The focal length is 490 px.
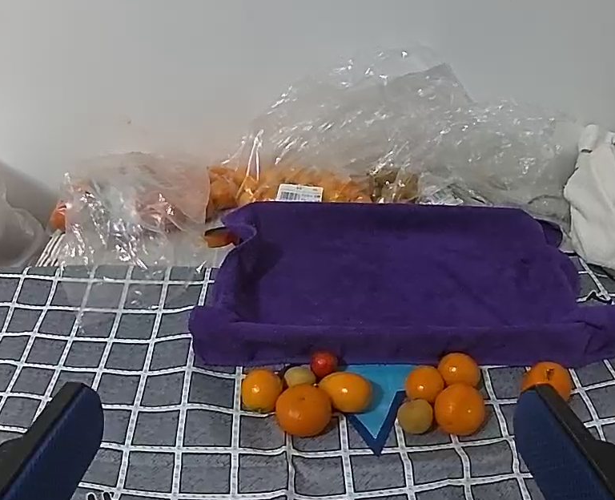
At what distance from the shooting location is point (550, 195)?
0.628 m

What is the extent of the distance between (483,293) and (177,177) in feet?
1.216

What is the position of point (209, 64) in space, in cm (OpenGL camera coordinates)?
(-13.1, 24.8, -61.8)

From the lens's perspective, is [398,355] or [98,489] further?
[398,355]

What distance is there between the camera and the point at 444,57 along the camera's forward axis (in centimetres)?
62.0

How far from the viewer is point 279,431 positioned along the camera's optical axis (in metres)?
0.358

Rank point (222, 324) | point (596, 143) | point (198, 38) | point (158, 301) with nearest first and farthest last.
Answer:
point (222, 324), point (158, 301), point (198, 38), point (596, 143)

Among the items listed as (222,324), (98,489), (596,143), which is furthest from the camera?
(596,143)

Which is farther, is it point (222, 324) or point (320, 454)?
point (222, 324)

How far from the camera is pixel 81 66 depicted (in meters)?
0.605

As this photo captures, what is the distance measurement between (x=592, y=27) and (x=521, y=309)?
1.507 ft

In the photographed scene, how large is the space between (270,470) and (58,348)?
241mm

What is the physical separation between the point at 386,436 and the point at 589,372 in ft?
0.675

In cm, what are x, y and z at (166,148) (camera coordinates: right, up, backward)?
(-20.2, 14.5, -67.9)

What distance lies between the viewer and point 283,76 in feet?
2.073

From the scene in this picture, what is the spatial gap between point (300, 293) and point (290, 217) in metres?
0.110

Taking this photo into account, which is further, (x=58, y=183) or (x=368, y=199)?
(x=58, y=183)

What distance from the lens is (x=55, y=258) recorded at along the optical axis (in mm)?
515

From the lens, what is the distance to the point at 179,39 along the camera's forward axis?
59.6cm

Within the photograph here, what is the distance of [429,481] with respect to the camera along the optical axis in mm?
316

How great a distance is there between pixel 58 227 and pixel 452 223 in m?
0.493

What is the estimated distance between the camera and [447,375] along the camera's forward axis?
1.237 ft

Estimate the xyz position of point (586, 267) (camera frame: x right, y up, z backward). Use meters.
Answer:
(0.325, -0.020, -0.509)
